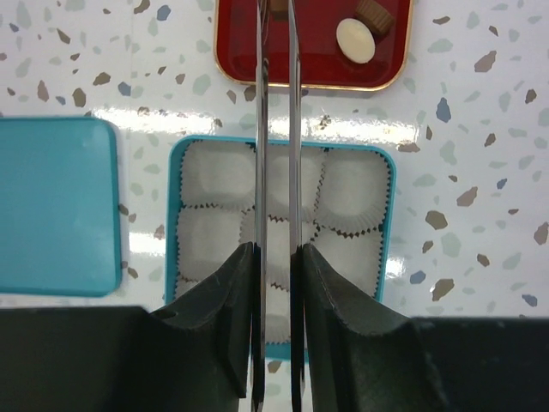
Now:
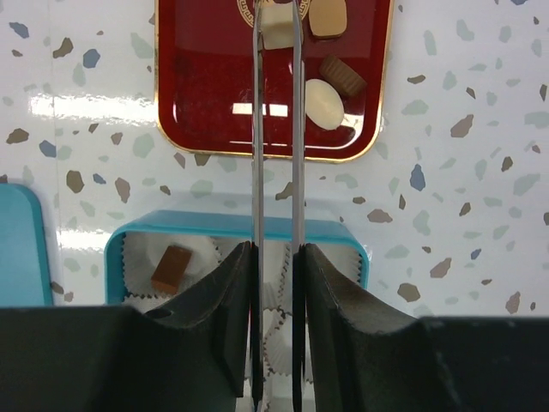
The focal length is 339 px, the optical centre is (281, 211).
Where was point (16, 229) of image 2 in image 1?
[95, 156]
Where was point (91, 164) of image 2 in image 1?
[158, 101]
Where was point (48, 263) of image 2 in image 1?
[117, 187]
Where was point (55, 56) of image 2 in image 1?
[135, 12]
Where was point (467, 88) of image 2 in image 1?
[490, 27]
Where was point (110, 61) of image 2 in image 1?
[178, 14]
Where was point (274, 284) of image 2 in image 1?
[311, 206]
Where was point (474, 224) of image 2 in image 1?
[500, 154]
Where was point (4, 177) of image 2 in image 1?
[89, 113]
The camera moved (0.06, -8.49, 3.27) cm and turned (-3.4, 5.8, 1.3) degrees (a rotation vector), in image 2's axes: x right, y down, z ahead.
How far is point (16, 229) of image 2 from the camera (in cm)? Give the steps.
In image 1: (95, 156)
Lens distortion: small
Corrected for the turn = (95, 156) rotated by (3.4, -5.8, -1.3) degrees = (43, 136)
Shift in y = 136 - 229 = -93 px
Pixels from centre = 136 - 211 = -75 px
Depth = (focal length * move down - pixels from centre * move ahead) / shift = (339 * (-8.49) - (-75) * 3.27) / (-93) = (-2878.11 - (-245.25)) / (-93) = -2632.86 / (-93) = 28.3 cm
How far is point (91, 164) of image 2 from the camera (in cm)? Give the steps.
In image 1: (158, 101)
Lens distortion: small
Corrected for the turn = (158, 101) rotated by (3.4, -5.8, -1.3) degrees = (111, 76)
Shift in y = 76 - 164 = -88 px
Pixels from centre = 76 - 211 = -135 px
Depth = (focal length * move down - pixels from centre * move ahead) / shift = (339 * (-8.49) - (-135) * 3.27) / (-88) = (-2878.11 - (-441.45)) / (-88) = -2436.66 / (-88) = 27.7 cm
